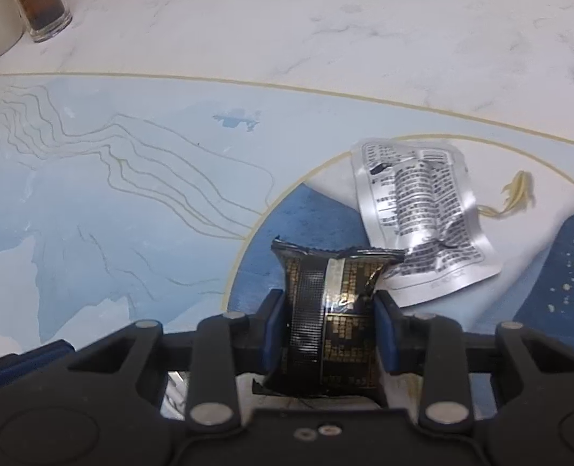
sensor-to-point (246, 447) distance: 0.052 metres
point (35, 255) z distance from camera: 0.232 metres
straight-line distance point (373, 189) to point (244, 14): 0.252 metres
measured distance point (35, 255) to point (203, 88): 0.176 metres
point (58, 41) to point (246, 447) dist: 0.518 metres
point (203, 88) depth (from camera): 0.293 metres
point (510, 45) camera distance: 0.285 metres
depth of point (58, 41): 0.396 metres
